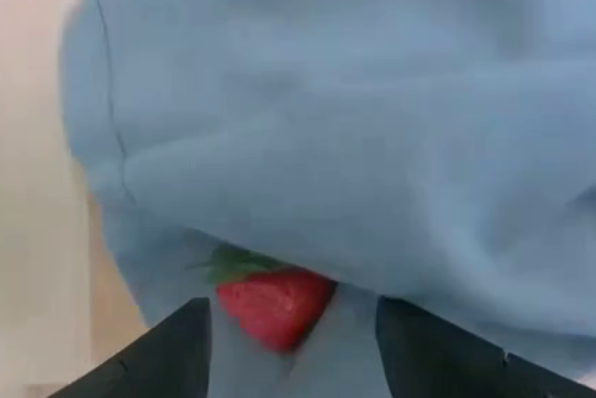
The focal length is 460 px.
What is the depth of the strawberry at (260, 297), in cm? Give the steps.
Actual span ≈ 2.9 cm
Edge pixels: (212, 278), (316, 320)
Apparent span = sqrt((316 - 212)^2 + (320 - 278)^2) = 112 px
Depth = focal length * actual span / apparent span = 460 * 2.9 / 112 = 11.9 cm
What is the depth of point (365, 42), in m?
0.103
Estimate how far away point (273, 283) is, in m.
0.116
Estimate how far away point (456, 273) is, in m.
0.094
